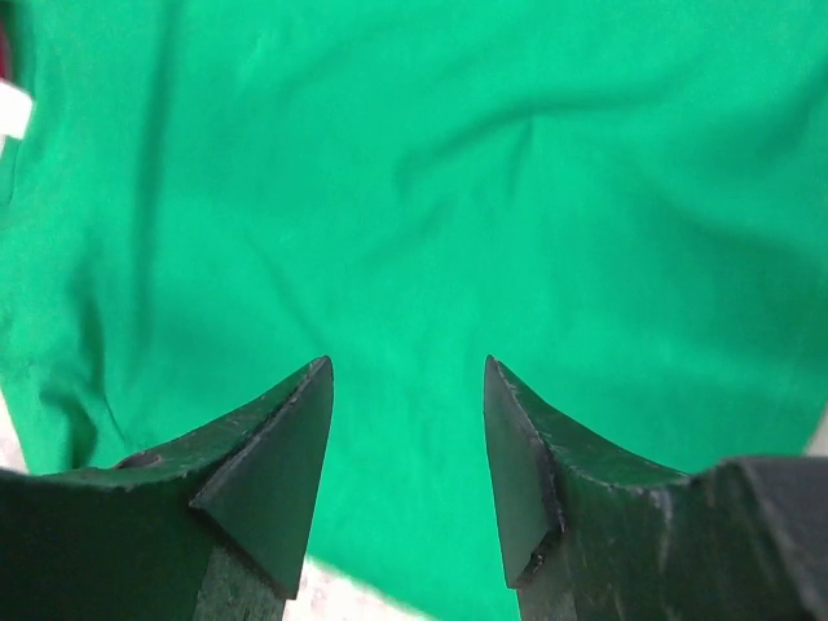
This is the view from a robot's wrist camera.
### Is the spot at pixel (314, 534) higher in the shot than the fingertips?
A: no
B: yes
A: no

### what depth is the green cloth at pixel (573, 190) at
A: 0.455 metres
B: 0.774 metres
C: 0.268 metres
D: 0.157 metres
C: 0.268 metres

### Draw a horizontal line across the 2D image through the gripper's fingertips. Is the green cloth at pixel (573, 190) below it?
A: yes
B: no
B: no

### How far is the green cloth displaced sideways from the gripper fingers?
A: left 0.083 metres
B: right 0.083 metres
B: right 0.083 metres

